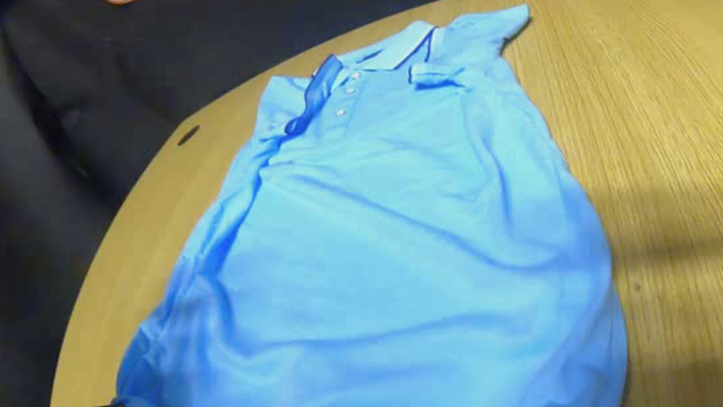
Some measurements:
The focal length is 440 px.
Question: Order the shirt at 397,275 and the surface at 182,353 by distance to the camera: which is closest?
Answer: shirt at 397,275

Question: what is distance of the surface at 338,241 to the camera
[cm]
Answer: 26.1

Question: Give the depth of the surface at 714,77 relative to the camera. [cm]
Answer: 22.3

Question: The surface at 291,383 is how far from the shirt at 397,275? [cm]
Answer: 8.5

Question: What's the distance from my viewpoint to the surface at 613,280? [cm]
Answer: 16.1

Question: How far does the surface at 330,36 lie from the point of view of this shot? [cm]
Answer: 71.2

